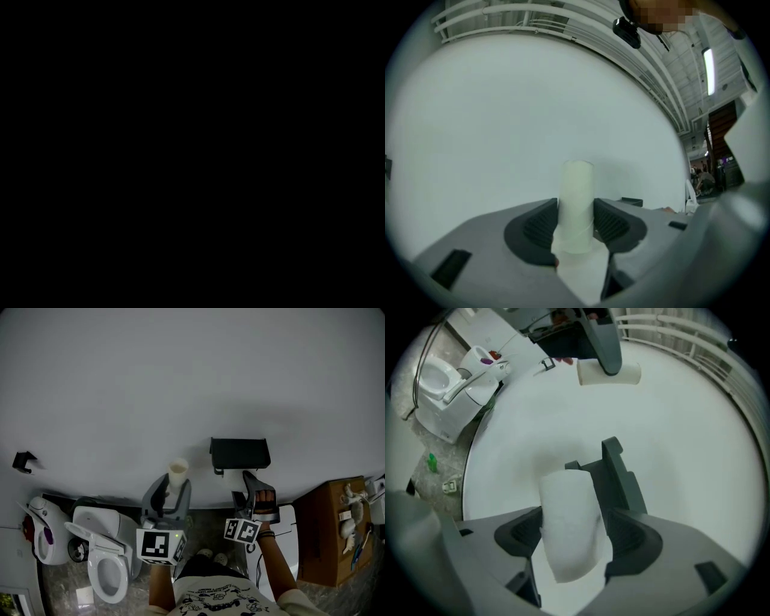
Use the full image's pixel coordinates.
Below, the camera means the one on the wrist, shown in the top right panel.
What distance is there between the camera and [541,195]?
21.3 cm

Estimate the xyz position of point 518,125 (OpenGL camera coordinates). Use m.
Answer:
(-0.177, 0.084, -0.236)

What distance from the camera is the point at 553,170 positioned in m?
0.245

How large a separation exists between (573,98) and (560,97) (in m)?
0.059

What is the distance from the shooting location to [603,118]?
397 mm

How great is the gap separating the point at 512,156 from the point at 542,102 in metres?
0.214

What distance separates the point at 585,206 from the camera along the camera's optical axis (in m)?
0.101

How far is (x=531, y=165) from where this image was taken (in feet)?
0.736

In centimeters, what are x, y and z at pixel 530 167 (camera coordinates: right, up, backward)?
(-12.3, -3.6, -22.2)

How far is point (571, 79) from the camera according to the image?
1.316 feet

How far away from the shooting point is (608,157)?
34.2 cm

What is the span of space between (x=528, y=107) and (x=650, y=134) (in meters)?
0.852

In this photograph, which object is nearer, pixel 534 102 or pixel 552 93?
pixel 534 102

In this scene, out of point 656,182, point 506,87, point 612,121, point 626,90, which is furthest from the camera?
point 626,90

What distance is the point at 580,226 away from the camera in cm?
9.4

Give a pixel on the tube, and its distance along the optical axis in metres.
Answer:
[576, 189], 0.104 metres

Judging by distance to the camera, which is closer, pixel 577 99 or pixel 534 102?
pixel 534 102

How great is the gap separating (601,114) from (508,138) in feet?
1.267
